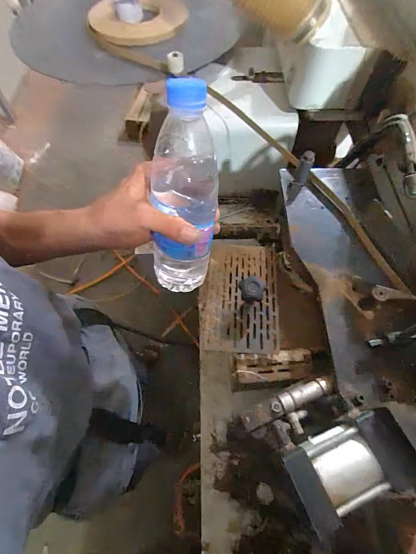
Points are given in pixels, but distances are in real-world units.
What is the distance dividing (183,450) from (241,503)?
167 millimetres

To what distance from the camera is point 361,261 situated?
1.644 ft

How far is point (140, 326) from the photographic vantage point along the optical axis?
765mm

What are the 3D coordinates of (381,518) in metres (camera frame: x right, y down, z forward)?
(0.329, 0.459, 0.531)

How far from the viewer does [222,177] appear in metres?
0.907

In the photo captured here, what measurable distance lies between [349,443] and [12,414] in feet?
1.089

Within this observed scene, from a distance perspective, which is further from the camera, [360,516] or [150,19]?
[150,19]

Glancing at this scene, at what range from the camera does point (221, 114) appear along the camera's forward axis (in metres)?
0.766

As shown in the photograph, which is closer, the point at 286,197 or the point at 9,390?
the point at 9,390

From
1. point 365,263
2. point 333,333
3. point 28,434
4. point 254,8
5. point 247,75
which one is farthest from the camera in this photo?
point 247,75

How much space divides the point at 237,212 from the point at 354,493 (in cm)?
82.3

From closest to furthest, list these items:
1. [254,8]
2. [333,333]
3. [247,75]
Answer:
[333,333], [254,8], [247,75]

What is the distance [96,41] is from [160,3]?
25.3cm

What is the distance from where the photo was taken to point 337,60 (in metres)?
0.654

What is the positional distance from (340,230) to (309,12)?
45.9cm

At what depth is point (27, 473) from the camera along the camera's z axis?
223 millimetres

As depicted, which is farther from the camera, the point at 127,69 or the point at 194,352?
the point at 127,69

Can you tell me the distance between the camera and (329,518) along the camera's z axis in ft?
1.842

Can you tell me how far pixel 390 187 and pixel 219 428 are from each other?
63.2 centimetres

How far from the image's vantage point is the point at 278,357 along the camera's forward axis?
19.51 inches

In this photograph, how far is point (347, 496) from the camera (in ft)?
0.951

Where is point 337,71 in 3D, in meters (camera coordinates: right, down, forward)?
(0.302, -0.480, 0.679)

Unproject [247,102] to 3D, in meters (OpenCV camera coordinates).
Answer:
(0.114, -0.500, 0.832)
